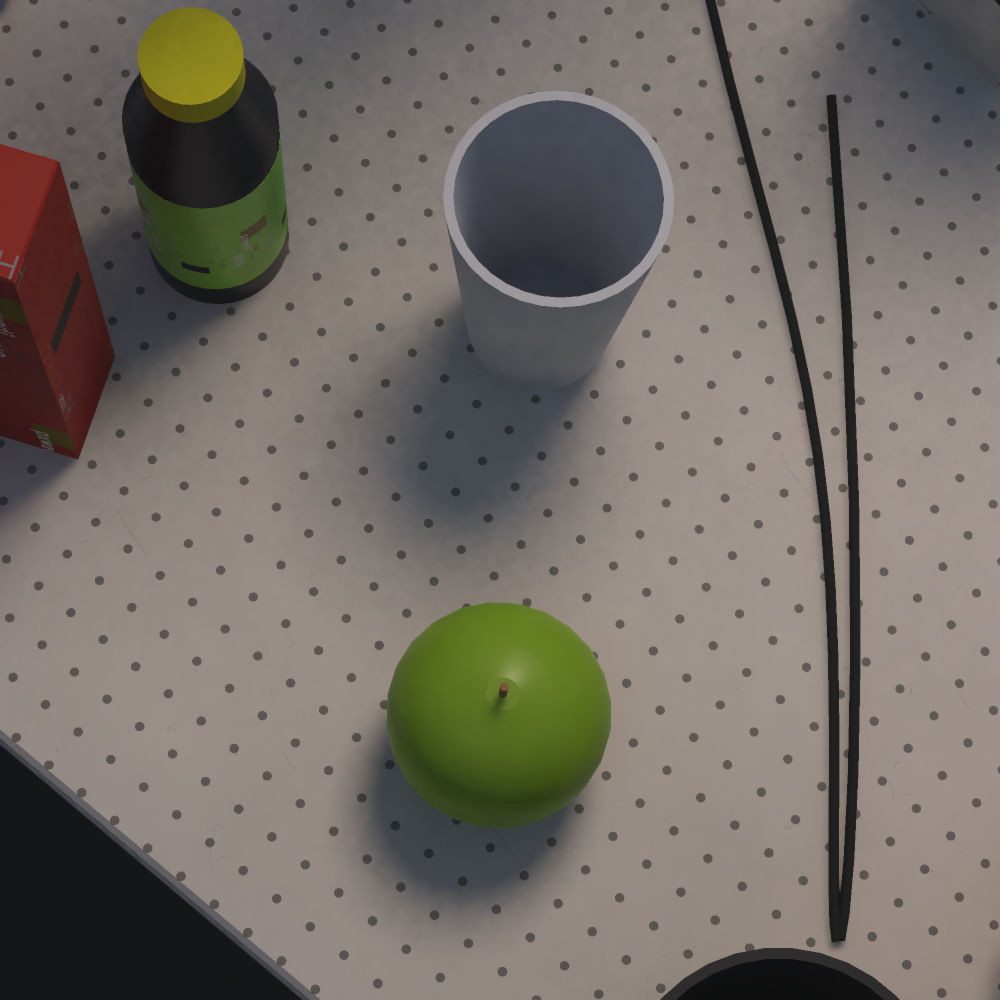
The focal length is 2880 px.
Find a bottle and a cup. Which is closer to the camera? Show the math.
Bottle: at (206, 159), depth: about 84.3 cm
Cup: at (553, 231), depth: about 93.7 cm
Depths: 84.3 < 93.7
Closer to the camera: bottle
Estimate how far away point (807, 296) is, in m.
0.961
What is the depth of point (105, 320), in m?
0.949
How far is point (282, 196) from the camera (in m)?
0.909
